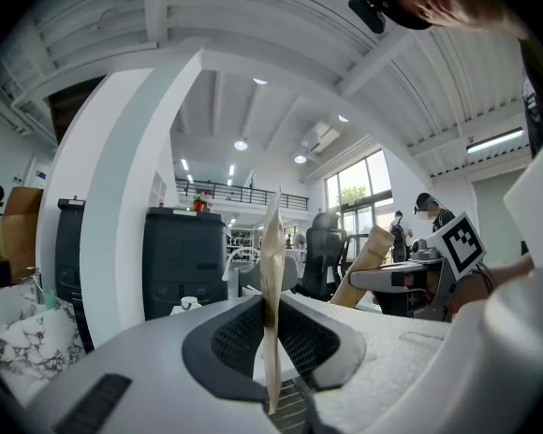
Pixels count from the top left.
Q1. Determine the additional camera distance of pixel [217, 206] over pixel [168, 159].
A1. 3.48m.

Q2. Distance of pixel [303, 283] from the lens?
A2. 1.27m.

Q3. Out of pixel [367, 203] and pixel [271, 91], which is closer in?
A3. Pixel [271, 91].

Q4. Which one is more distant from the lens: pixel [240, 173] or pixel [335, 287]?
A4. Pixel [240, 173].

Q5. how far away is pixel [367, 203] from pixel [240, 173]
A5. 5.67m.

